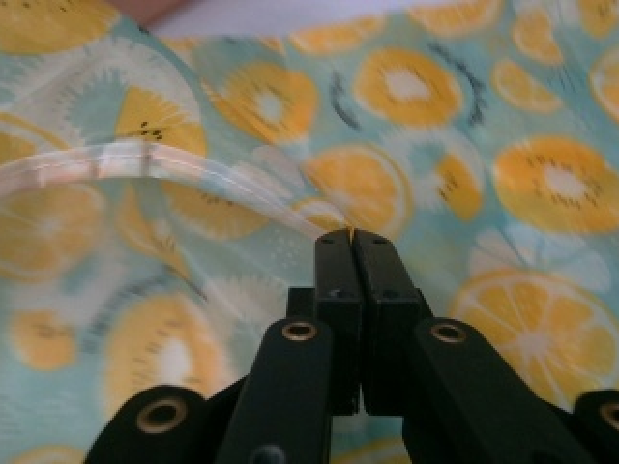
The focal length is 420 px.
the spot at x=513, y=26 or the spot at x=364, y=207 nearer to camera spot at x=364, y=207
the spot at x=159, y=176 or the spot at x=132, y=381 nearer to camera spot at x=132, y=381
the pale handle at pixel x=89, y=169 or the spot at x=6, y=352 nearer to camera spot at x=6, y=352
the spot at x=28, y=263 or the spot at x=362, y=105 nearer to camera spot at x=28, y=263
